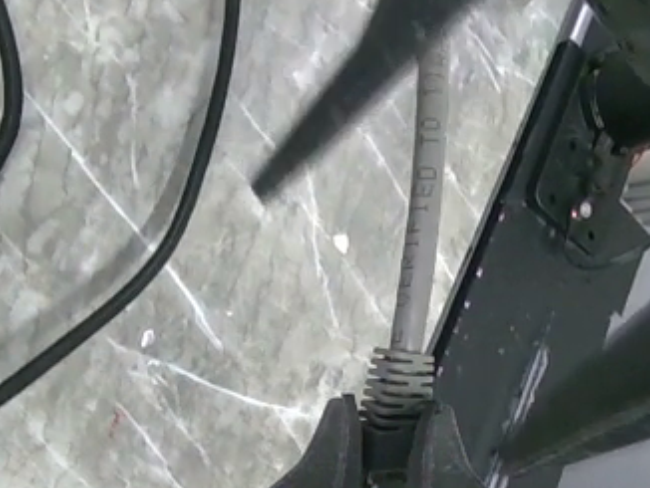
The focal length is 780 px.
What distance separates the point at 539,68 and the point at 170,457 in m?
0.316

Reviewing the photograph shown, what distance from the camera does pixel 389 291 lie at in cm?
40.4

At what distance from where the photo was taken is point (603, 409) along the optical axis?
141mm

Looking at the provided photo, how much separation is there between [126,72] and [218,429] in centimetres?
15.6

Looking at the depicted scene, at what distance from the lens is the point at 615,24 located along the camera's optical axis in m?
0.159

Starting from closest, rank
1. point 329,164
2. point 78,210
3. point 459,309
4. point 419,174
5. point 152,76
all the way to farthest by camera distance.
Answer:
point 419,174 < point 78,210 < point 152,76 < point 329,164 < point 459,309

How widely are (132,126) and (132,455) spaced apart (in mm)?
136

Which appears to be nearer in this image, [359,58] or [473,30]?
[359,58]

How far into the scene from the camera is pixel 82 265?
1.070 ft

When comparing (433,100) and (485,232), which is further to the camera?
(485,232)

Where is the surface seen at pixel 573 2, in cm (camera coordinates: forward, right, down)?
(50.6, 16.1, -15.6)

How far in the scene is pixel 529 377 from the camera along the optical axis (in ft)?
1.458

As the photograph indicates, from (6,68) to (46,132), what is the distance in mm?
29

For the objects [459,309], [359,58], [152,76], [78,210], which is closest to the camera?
[359,58]

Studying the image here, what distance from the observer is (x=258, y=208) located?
369mm

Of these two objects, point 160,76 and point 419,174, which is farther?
point 160,76

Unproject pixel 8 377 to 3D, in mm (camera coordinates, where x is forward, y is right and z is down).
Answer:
(307, -118, 51)

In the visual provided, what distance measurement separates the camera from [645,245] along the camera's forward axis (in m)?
0.509

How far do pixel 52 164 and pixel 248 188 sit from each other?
3.27 inches

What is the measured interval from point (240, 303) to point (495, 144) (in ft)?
0.614

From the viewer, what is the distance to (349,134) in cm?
40.1

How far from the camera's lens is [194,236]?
35.2 cm

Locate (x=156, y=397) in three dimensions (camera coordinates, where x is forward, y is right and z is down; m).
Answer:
(0.335, -0.070, 0.065)
